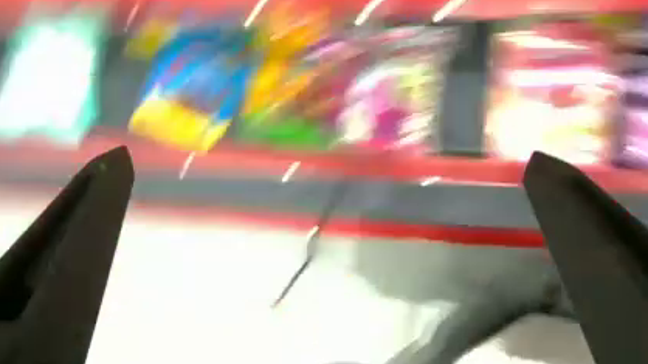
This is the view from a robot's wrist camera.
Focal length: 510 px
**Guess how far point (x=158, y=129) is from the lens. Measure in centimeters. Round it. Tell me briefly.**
From the viewpoint of this photo, point (x=158, y=129) is 60 centimeters away.

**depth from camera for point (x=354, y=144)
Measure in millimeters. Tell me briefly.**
Looking through the camera, point (x=354, y=144) is about 583 millimeters away.

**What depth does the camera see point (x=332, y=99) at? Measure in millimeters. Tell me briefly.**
Point (x=332, y=99) sits 583 millimeters from the camera.

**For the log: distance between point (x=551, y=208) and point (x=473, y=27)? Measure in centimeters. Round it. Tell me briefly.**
The straight-line distance between point (x=551, y=208) and point (x=473, y=27) is 51 centimeters.

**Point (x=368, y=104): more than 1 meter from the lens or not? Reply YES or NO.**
NO.

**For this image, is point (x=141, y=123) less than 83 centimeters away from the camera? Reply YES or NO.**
YES.

